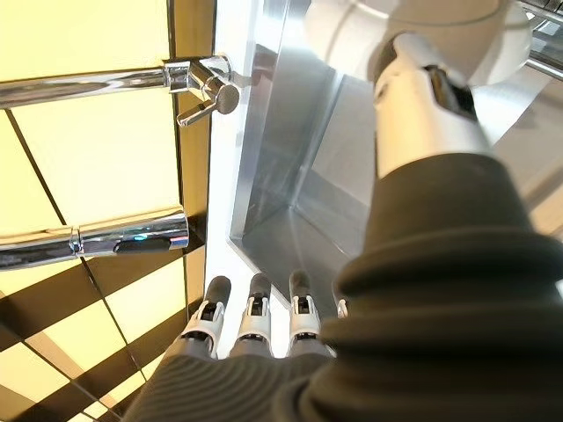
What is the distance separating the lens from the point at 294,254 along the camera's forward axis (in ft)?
2.159

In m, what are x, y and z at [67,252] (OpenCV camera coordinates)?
(-0.155, 0.029, 0.201)

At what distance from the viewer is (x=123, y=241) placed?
0.215m

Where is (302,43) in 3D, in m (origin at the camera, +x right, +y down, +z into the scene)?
(0.040, -0.257, 0.406)

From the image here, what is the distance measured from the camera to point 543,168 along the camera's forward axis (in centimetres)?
40.5

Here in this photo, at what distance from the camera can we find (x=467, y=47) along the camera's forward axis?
0.601 feet

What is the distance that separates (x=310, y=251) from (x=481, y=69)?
0.525m

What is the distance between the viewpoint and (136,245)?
220mm

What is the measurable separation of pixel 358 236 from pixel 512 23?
54.9 centimetres

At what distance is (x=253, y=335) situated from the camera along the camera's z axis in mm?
99

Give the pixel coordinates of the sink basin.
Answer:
[290, 185]

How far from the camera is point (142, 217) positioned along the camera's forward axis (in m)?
0.222

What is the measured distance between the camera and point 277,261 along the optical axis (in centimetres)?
63.5
